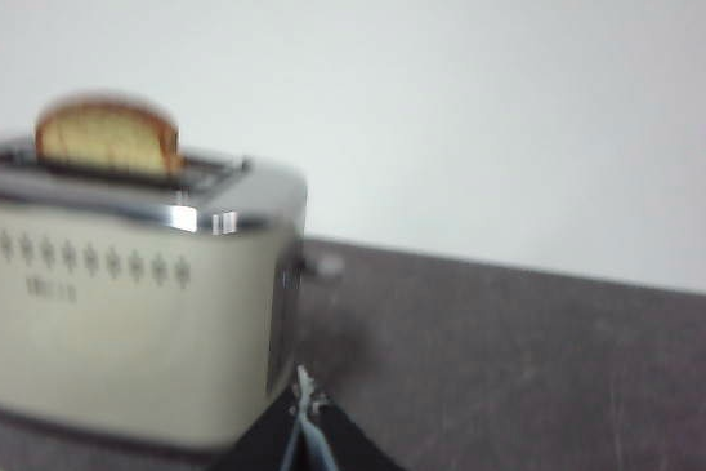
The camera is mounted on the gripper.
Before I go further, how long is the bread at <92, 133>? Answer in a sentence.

The physical length of the bread at <92, 133> comes to roughly 8.5 cm.

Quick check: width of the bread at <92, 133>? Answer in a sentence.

The bread at <92, 133> is roughly 4.1 cm across.

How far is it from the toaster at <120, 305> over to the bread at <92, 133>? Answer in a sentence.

Measured point to point, the toaster at <120, 305> and the bread at <92, 133> are 10.7 cm apart.

